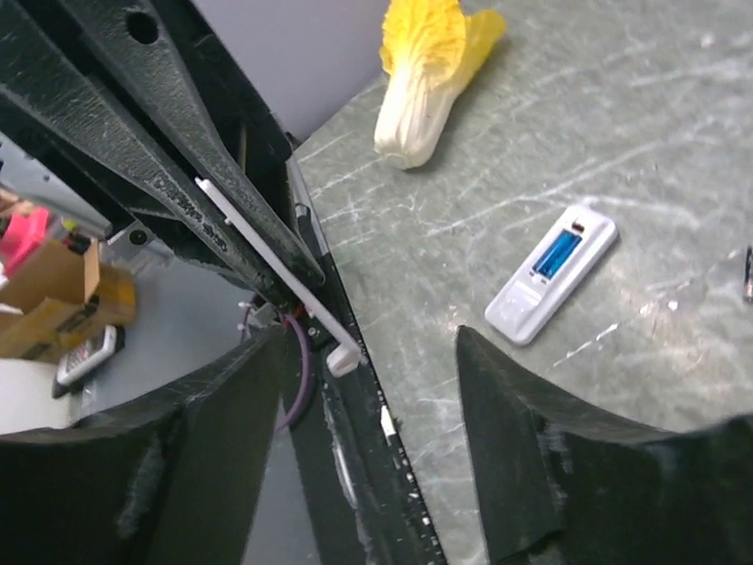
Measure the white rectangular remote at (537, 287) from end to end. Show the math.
Physical size ≈ 12.9 cm
Edge pixels: (501, 331), (599, 214)
Apparent size = √((599 − 501)² + (331 − 214)²) = 153 px
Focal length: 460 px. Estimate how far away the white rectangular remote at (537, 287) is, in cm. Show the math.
Depth = focal length × physical size / apparent size = 460 × 12.9 / 153 = 38.8 cm
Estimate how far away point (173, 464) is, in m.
0.073
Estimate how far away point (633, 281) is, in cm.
37.3
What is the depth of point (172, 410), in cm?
8.1
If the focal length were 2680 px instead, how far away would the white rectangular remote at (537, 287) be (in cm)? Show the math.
Depth = focal length × physical size / apparent size = 2680 × 12.9 / 153 = 226.0 cm
